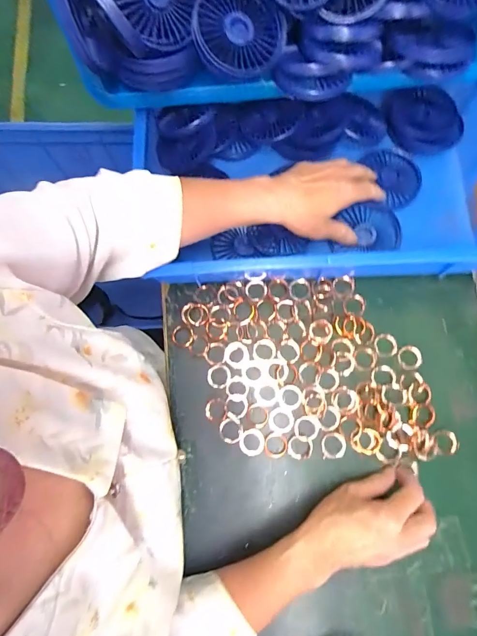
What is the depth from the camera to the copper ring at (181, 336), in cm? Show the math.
Edges: (171, 336), (195, 336)
Actual size across the line of sight ≈ 2.9 cm
Apparent size = 195 − 171 = 24 px
Focal length ≈ 370 px
Distance = focal length × actual size ÷ apparent size = 370 × 2.9 ÷ 24 = 44.7 cm
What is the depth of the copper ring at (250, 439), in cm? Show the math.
Edges: (251, 428), (251, 456)
Actual size across the line of sight ≈ 3.3 cm
Apparent size = 456 − 428 = 28 px
Distance = focal length × actual size ÷ apparent size = 370 × 3.3 ÷ 28 = 43.6 cm
